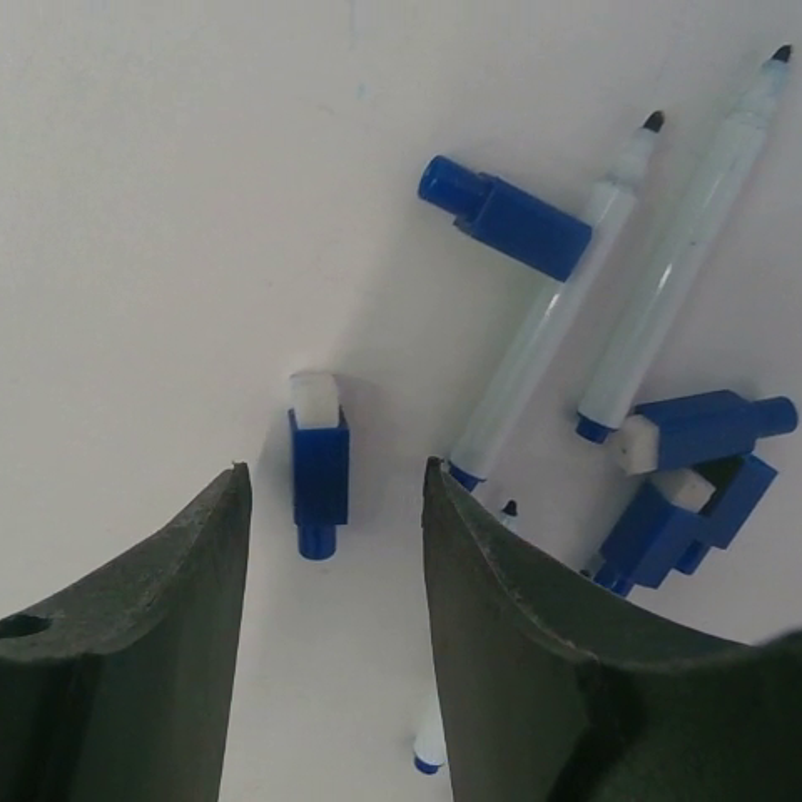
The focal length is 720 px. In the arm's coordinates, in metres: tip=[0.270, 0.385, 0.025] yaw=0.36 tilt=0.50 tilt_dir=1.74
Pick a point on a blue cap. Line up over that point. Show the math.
Blue cap: pixel (318, 482)
Spot straight below the gripper: (334, 475)
Error right in the picture ≈ -0.004 m
Error up in the picture ≈ -0.002 m
Picture right, in the arm's axes = (cos(yaw), sin(yaw)) = (cos(0.36), sin(0.36)) = (0.936, 0.352)
Picture up, in the arm's axes = (-sin(yaw), cos(yaw)) = (-0.352, 0.936)
Move = error right × picture right + error up × picture up = -0.004 × (0.936, 0.352) + (-0.002) × (-0.352, 0.936) = (-0.003, -0.003) m
Target = tip + move = (0.270, 0.385) + (-0.003, -0.003) = (0.267, 0.382) m
Length of the move = √((-0.003)² + (-0.003)²) = 0.004 m
Lined up to begin with (within 0.02 m)? 0.004 < 0.02, so yes
